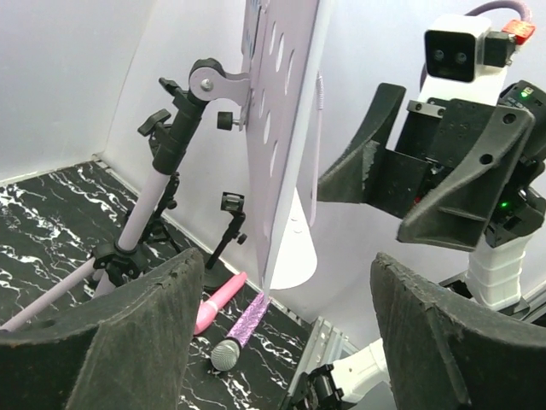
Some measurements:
Camera distance of pixel <375, 379>?
1: 95.2cm
2: 61.1cm
3: 39.2cm
Answer:
2
I need to know which of pixel <4, 284> and pixel <183, 209> is farther from the camera.
1: pixel <183, 209>
2: pixel <4, 284>
Answer:
1
Checking: how far is pixel <90, 295> from my camera right now?
1: 68.1cm
2: 32.2cm
3: 15.3cm
4: 7.2cm
Answer:
1
